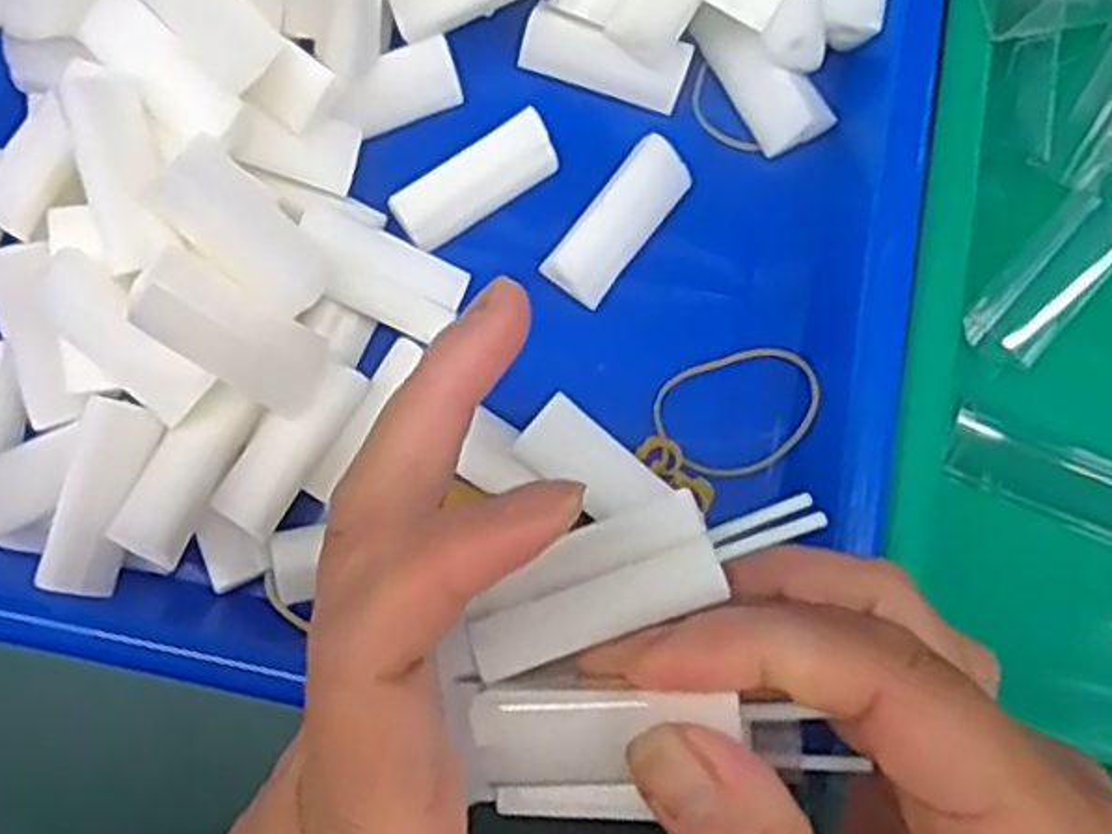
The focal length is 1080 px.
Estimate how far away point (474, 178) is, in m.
0.284
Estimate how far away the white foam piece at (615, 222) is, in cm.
28.9
